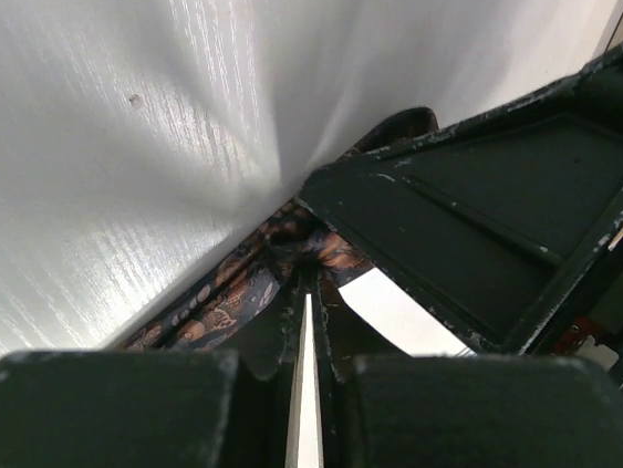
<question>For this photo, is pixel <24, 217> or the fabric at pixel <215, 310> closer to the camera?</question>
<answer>pixel <24, 217></answer>
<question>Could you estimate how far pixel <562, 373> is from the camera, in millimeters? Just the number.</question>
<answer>34</answer>
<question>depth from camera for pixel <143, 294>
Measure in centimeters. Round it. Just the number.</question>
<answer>13</answer>
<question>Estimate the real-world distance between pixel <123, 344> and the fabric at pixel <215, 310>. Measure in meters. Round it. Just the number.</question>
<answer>0.03</answer>
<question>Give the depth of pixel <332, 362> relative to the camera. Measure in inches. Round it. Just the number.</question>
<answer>3</answer>
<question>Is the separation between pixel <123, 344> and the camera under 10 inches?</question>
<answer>Yes.</answer>
